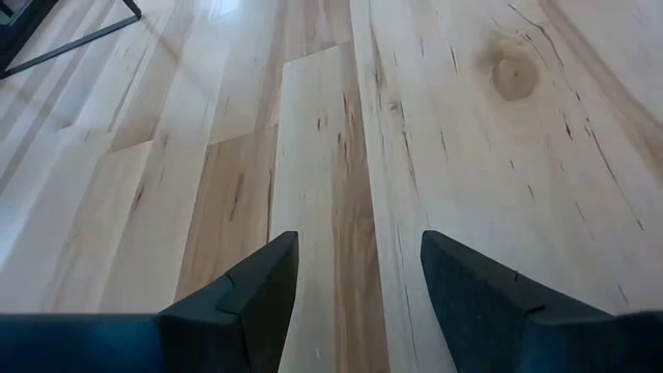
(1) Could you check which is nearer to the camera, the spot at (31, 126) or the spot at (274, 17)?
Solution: the spot at (274, 17)
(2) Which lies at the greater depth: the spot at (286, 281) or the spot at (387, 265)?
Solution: the spot at (387, 265)
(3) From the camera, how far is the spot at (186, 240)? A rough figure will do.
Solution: 6 inches
